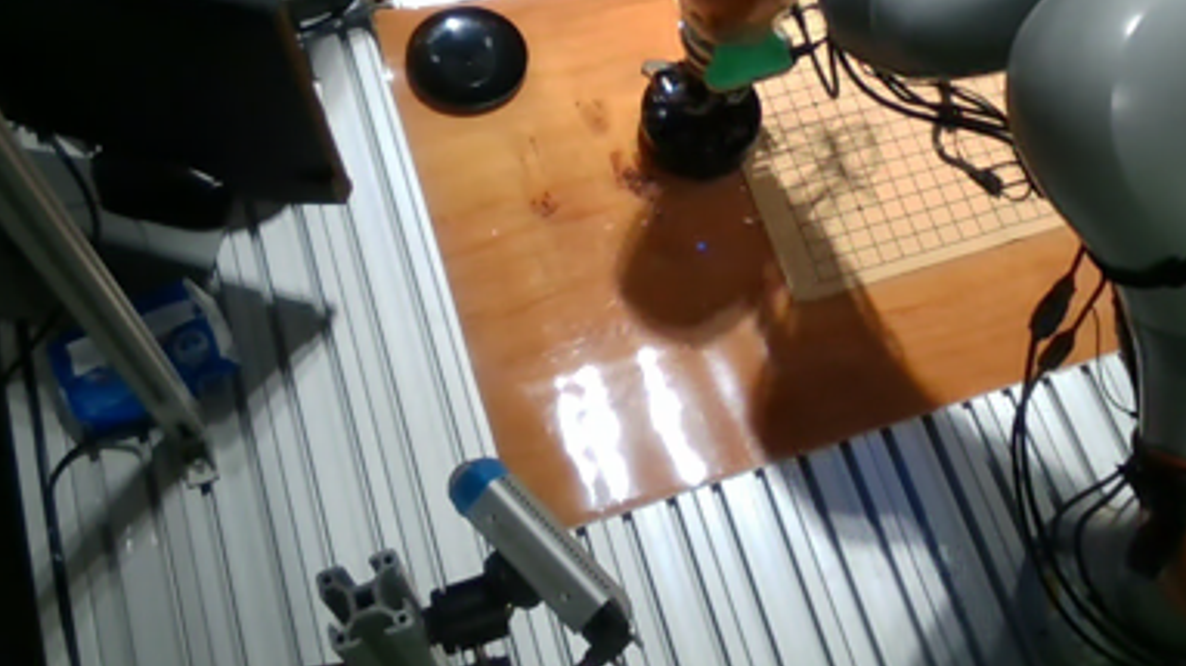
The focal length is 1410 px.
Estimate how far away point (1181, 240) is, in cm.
84.1
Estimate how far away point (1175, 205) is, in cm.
82.4
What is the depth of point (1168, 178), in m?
0.81
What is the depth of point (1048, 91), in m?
0.81
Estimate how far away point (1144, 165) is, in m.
0.80
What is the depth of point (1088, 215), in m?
0.84
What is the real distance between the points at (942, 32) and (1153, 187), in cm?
19.5
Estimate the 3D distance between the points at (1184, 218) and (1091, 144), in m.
0.08
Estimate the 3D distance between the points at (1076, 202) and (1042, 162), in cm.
3.3
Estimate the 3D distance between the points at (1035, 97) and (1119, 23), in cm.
6.3
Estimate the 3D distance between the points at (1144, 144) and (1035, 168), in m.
0.07
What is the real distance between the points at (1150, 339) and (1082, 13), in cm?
24.2
